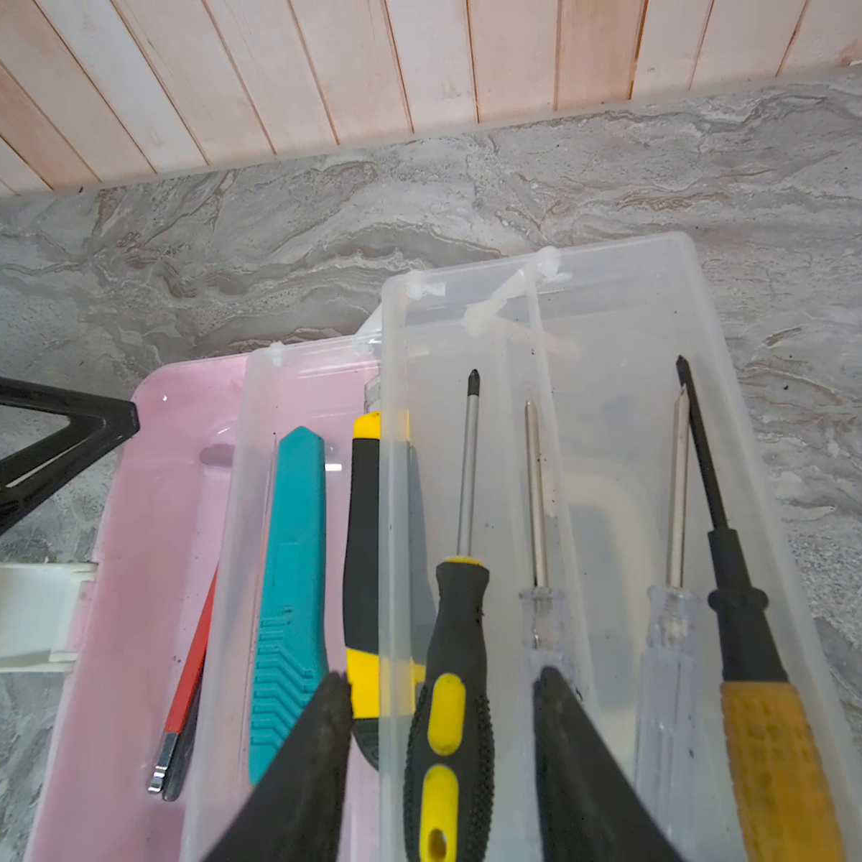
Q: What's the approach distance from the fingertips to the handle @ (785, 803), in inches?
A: 0.2
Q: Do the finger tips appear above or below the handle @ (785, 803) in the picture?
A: Above
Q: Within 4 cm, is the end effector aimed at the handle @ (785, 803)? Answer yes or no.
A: No
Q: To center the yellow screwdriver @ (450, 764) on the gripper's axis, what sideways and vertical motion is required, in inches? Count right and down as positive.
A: 0.2, 1.8
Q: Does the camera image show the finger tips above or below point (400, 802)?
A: Above
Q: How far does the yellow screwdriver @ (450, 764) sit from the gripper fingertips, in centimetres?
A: 4.9
